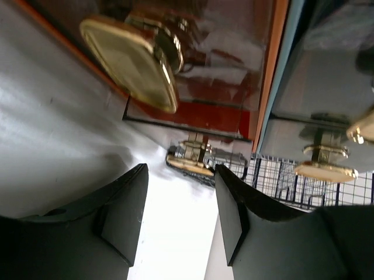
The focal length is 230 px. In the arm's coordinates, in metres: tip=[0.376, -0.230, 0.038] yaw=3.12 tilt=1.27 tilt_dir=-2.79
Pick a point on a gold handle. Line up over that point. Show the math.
Gold handle: at (196, 160)
Spot straight below the gripper: (137, 160)
Gap right in the picture ≈ 0.007 m
Gap up in the picture ≈ 0.003 m
Picture right, in the arm's axes = (cos(yaw), sin(yaw)) = (cos(3.12), sin(3.12)) = (-1.000, 0.022)
Picture up, in the arm's axes = (-sin(yaw), cos(yaw)) = (-0.022, -1.000)
Move = gap right × picture right + gap up × picture up = 0.007 × (-1.000, 0.022) + 0.003 × (-0.022, -1.000) = (-0.007, -0.003) m
Goal = tip + move = (0.376, -0.230) + (-0.007, -0.003) = (0.369, -0.233) m
Length of the move = √((-0.007)² + (-0.003)²) = 0.008 m
Lined up to begin with (within 0.02 m)? 0.008 < 0.02, so yes
